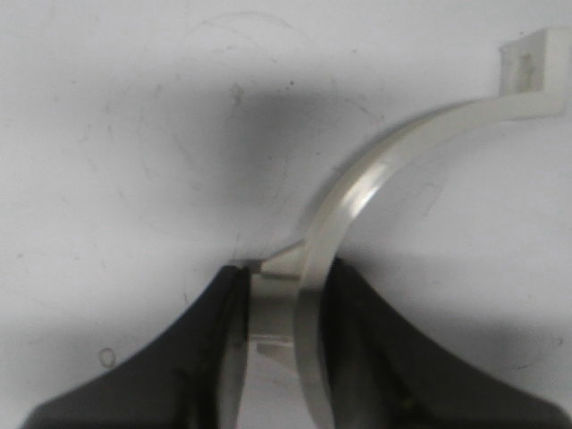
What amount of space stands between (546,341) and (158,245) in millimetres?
115

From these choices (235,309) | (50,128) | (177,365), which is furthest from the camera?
(50,128)

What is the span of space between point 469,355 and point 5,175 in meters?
0.14

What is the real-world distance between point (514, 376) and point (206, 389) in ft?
0.34

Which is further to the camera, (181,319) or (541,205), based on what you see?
(541,205)

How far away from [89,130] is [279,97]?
5.3cm

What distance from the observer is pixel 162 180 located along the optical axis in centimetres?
12.2

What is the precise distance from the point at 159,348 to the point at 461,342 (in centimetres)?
9.0

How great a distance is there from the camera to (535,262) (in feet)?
0.41

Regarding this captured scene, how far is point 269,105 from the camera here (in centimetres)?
12.1

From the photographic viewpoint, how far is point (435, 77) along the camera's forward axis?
12.2cm

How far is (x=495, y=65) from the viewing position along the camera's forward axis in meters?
0.12

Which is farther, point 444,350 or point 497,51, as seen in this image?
point 497,51

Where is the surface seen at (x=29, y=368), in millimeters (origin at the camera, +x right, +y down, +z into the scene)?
(-73, 49, 125)

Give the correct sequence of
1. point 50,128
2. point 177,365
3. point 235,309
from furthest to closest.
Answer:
point 50,128 > point 235,309 > point 177,365

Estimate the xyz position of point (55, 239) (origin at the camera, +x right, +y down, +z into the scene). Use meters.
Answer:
(-0.064, 0.013, 0.123)

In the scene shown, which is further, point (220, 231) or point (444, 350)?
point (220, 231)

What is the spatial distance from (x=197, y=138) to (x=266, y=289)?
0.04m

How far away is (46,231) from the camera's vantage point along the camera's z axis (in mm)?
122

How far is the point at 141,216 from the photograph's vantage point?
0.12 meters

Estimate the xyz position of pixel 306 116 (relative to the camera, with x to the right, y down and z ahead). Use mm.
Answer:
(5, -22, 122)

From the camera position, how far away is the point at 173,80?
120mm

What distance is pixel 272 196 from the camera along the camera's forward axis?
0.12 metres
